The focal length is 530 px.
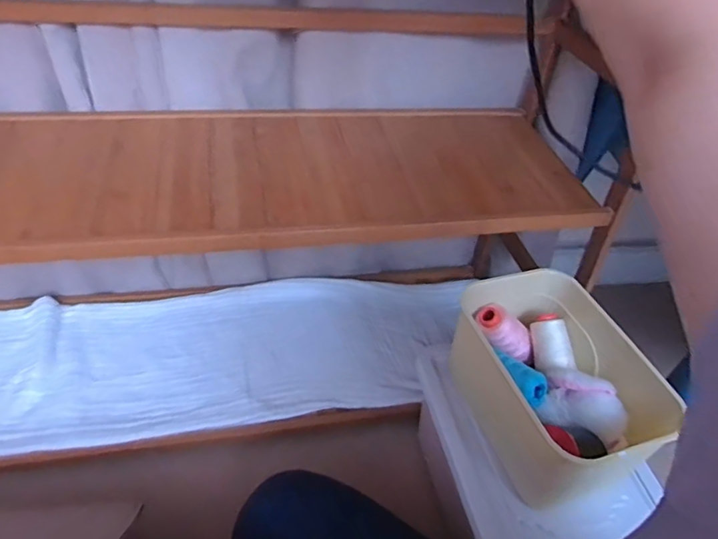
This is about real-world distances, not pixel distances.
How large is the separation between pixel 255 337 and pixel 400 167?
15.60 inches

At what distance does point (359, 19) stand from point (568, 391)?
556 millimetres

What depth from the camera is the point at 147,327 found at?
3.001ft

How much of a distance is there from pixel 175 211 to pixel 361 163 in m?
0.252

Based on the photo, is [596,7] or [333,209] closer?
[596,7]

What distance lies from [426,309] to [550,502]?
0.476 meters

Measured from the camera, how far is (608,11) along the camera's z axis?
0.983 feet

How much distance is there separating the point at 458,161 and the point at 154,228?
0.413 m

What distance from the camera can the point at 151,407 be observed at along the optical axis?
0.802 meters

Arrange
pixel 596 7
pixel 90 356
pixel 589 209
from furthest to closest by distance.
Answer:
pixel 90 356 > pixel 589 209 > pixel 596 7

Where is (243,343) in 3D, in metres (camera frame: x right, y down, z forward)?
(-0.194, 0.124, 0.900)

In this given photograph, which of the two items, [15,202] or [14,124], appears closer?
[15,202]

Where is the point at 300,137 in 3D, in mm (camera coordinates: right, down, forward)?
(-82, -185, 748)

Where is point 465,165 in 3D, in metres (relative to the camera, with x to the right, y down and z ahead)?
(0.148, -0.145, 0.743)

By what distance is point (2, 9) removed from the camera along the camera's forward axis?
63.6 centimetres

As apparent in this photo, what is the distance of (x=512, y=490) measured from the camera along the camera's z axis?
0.618 m

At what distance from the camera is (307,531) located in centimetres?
57.8

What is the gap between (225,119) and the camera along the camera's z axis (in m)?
0.742

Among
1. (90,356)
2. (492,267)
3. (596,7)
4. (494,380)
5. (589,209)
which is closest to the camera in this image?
(596,7)

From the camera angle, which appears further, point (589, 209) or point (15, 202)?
point (589, 209)

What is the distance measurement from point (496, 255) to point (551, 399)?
1.486ft

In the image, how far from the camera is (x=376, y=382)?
0.882 m

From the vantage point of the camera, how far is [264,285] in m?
0.995
